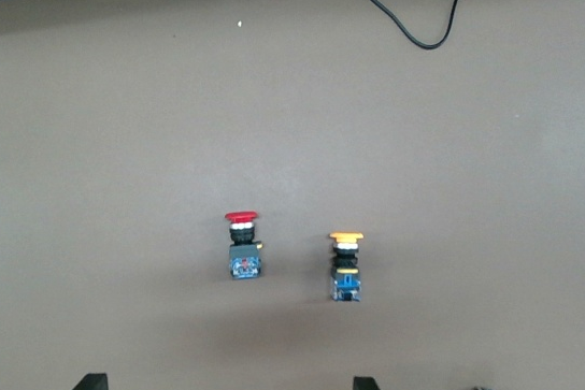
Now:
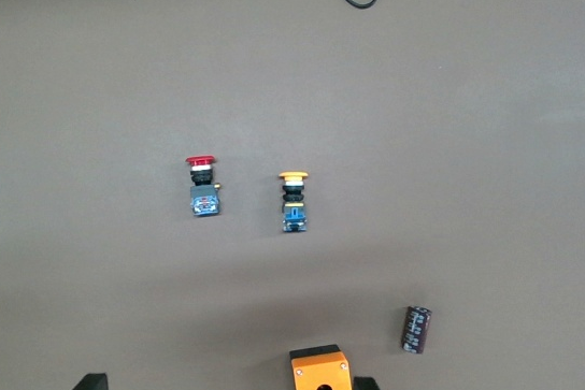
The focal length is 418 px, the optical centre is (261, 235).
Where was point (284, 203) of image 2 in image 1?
[335, 267]
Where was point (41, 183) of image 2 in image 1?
[63, 236]
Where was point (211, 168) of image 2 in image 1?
[253, 225]
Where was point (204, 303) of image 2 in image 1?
[240, 376]
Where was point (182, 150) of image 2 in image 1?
[220, 204]
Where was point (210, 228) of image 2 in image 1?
[249, 293]
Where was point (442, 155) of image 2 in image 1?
[518, 215]
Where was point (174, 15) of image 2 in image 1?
[217, 55]
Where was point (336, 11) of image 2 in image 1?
[398, 52]
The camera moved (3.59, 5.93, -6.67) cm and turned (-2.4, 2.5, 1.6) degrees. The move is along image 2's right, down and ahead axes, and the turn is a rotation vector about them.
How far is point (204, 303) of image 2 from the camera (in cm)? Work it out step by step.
In image 1: (240, 376)
Lens distortion: small
With the camera's turn undone = (240, 376) rotated by (2.4, -2.5, -1.6) degrees = (226, 358)
Disparity in y = 358 - 303 = 55 px
Pixels from centre = 358 - 235 = 123 px
Depth = (focal length × move down - pixels from centre × move ahead) / disparity = (418 × 5.93 - 123 × (-6.67)) / 55 = (2478.74 - (-820.41)) / 55 = 3299.15 / 55 = 60.0 cm
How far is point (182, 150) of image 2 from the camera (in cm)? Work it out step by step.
In image 1: (220, 204)
Lens distortion: small
With the camera's turn undone = (220, 204) rotated by (2.4, -2.5, -1.6) degrees = (200, 188)
Disparity in y = 188 - 150 = 38 px
Pixels from centre = 188 - 235 = -47 px
Depth = (focal length × move down - pixels from centre × move ahead) / disparity = (418 × 5.93 - (-47) × (-6.67)) / 38 = (2478.74 - 313.49) / 38 = 2165.25 / 38 = 57.0 cm
